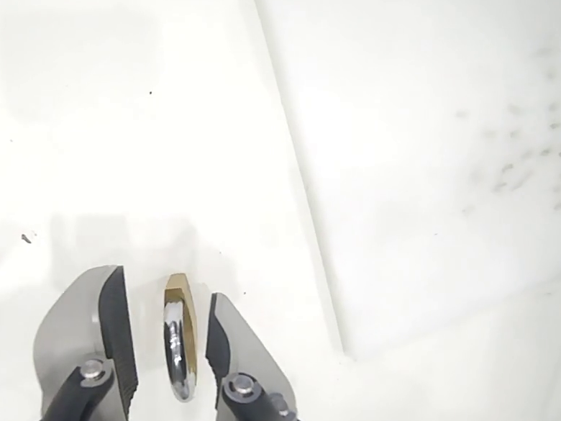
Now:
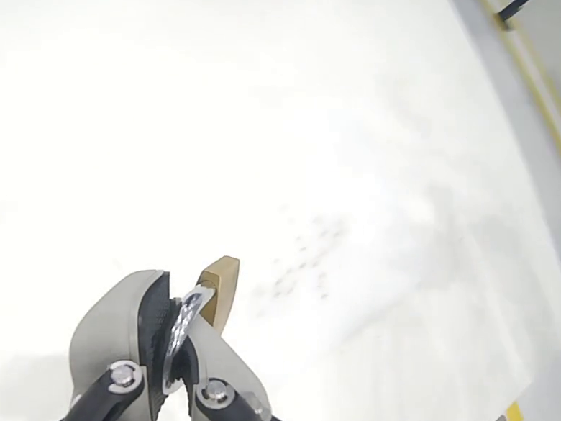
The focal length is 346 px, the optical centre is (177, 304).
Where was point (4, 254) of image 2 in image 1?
[124, 48]
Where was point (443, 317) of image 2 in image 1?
out of view
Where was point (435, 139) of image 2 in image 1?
out of view
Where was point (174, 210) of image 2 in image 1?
[386, 16]
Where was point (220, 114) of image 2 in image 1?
out of view
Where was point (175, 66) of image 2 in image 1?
out of view
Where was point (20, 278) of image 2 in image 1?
[142, 89]
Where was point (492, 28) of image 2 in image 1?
out of view
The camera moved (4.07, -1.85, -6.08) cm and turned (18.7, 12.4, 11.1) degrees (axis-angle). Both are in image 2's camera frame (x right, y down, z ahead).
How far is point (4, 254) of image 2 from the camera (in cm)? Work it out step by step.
Same point in image 1: (124, 48)
Lens distortion: too large to triangulate
Depth by eye: about 22.5 cm
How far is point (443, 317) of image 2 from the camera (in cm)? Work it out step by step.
Same point in image 1: out of view, so can't triangulate
Depth by eye: about 36.3 cm
